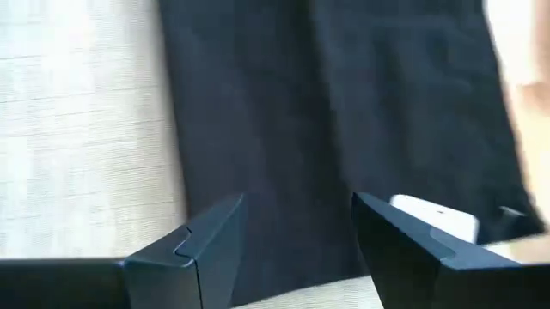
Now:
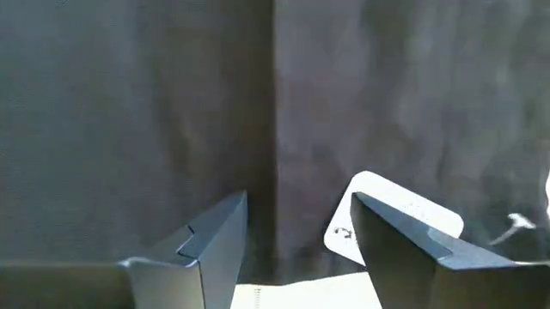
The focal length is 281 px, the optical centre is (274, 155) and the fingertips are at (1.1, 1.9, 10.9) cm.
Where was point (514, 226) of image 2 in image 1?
[504, 215]
